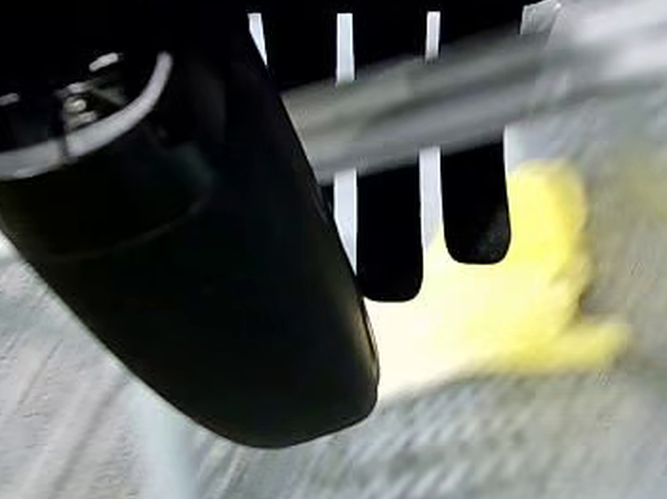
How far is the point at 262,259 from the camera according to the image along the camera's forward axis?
70 mm

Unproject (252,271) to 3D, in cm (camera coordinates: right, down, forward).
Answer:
(-1.0, 0.2, 7.0)

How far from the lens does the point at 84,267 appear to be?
6.4 cm

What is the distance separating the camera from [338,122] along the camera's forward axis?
0.356 ft

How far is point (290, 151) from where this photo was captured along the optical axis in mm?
68

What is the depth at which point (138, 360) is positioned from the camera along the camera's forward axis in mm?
80

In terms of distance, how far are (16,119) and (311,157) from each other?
0.193ft

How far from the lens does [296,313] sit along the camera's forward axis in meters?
0.08

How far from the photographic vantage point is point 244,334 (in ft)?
0.25

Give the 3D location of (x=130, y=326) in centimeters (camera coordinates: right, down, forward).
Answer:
(-2.5, 0.9, 7.3)

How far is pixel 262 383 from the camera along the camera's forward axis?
86 mm

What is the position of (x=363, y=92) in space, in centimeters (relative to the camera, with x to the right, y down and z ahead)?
(0.6, -3.0, 10.7)

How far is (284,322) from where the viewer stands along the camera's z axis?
0.257 feet

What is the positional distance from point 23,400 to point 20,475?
7.7cm

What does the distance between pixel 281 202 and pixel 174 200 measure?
0.043 feet
